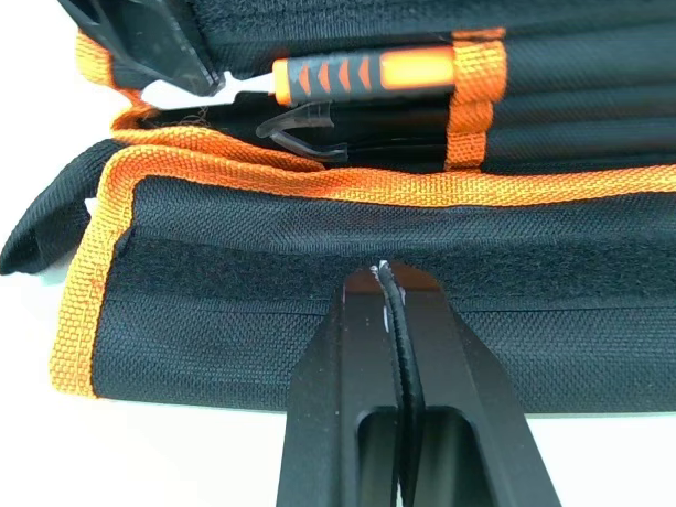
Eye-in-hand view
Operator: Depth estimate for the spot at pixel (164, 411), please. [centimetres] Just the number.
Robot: 10
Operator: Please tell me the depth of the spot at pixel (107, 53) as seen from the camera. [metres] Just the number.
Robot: 0.10
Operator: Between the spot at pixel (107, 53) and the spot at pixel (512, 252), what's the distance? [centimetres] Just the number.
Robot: 11
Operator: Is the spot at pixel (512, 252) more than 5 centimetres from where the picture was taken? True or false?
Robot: True
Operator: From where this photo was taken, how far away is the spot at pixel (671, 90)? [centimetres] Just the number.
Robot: 9
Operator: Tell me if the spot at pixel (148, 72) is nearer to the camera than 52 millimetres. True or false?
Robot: False
